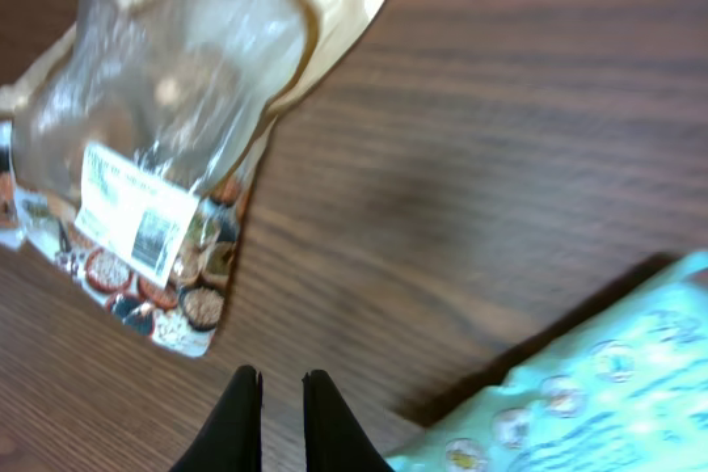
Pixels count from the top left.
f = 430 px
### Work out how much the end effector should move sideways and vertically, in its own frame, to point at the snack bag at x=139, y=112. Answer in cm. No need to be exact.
6 centimeters left, 5 centimeters up

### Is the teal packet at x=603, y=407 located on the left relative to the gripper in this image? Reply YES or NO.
NO

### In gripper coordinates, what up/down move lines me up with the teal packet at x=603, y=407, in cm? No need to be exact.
3 centimeters down

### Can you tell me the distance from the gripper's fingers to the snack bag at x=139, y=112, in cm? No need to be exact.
12 centimeters

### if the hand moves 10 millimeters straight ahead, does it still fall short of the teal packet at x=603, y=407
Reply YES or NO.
YES

